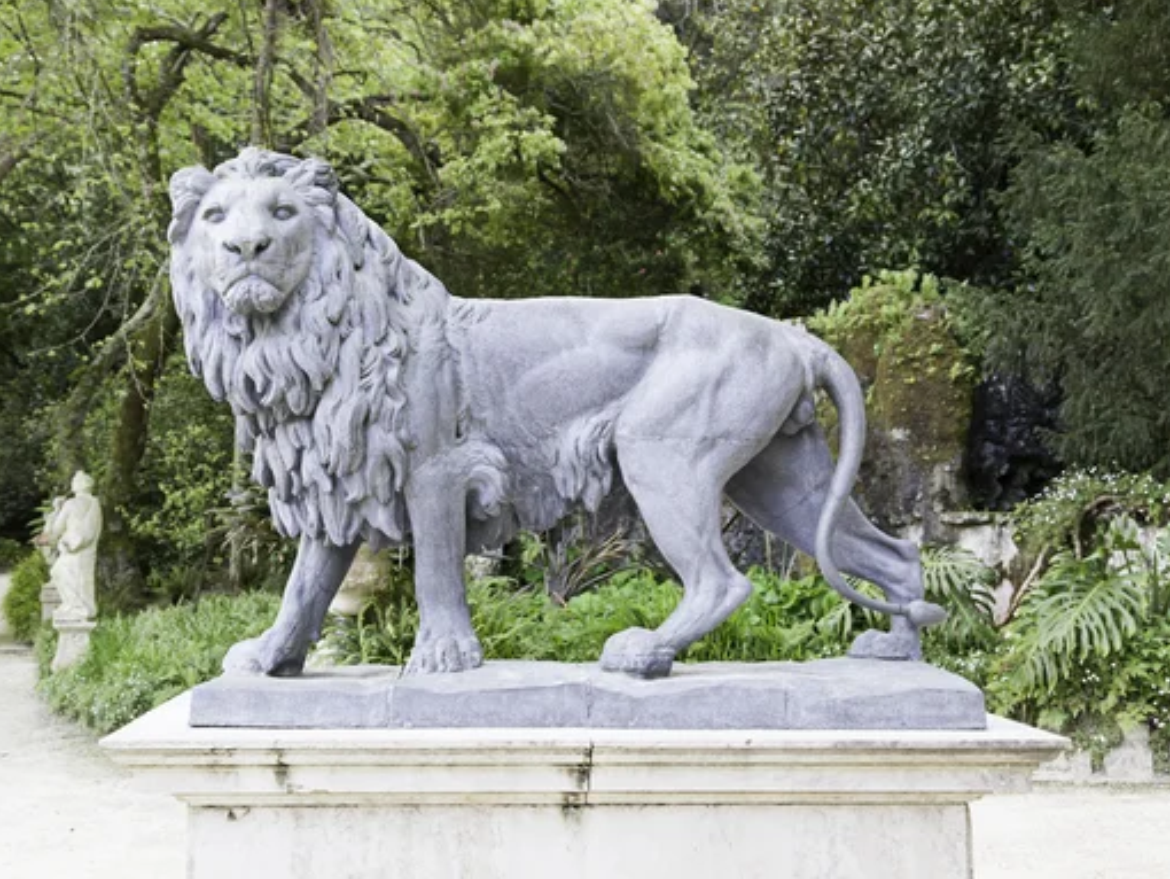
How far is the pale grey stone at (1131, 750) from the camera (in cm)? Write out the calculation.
Opposite edges: (1133, 725), (1133, 783)
True span ≈ 29.4 cm
Span in the image = 783 - 725 = 58 px
Focal length ≈ 1300 px
Depth = focal length * true span / span in the image = 1300 * 29.4 / 58 = 659.0 cm
